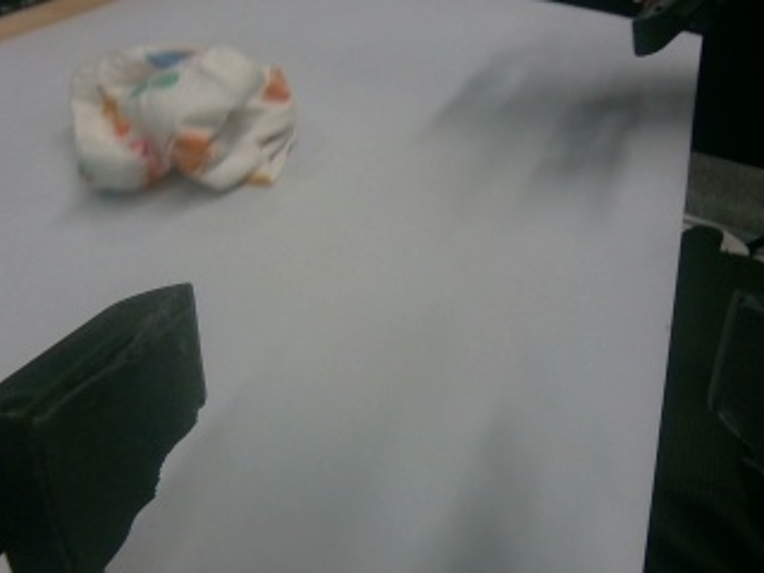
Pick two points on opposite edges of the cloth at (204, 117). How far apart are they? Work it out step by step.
Real size ≈ 12.5 cm
Endpoints: (73, 120), (295, 115)
Apparent size = sqrt((295 - 73)^2 + (120 - 115)^2) = 222 px
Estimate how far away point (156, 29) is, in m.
0.428
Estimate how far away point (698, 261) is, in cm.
32.9
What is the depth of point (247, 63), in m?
0.256
